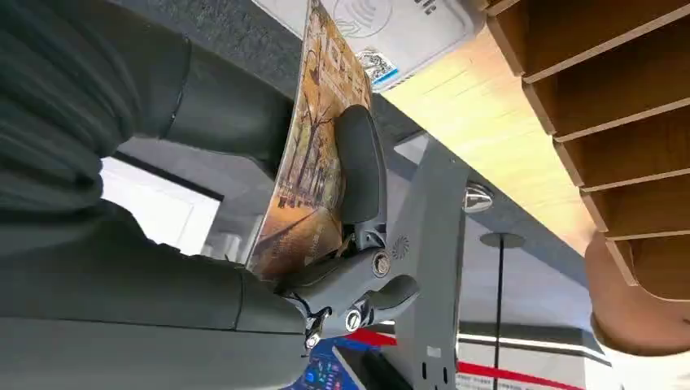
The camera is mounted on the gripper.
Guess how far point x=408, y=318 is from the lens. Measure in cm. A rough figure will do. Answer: 111
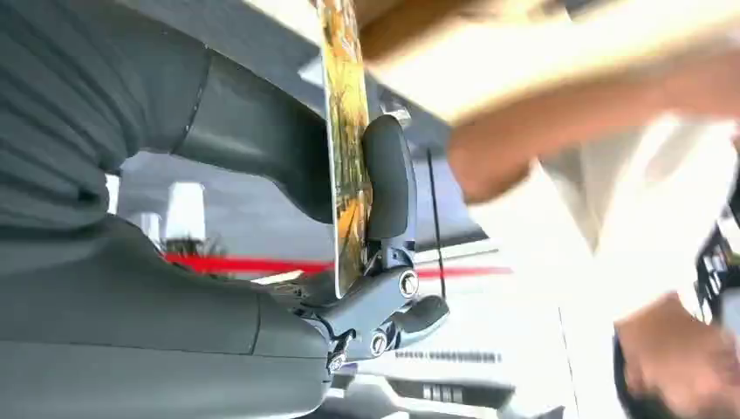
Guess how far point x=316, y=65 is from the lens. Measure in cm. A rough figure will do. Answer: 149
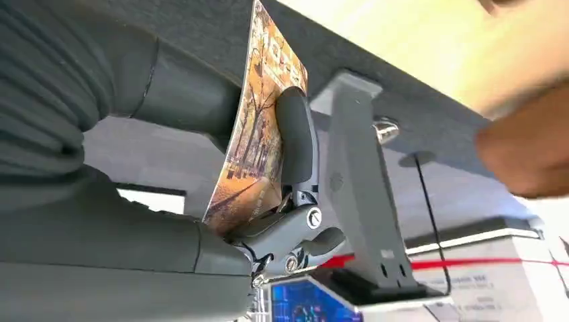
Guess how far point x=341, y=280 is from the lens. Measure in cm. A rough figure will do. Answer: 105
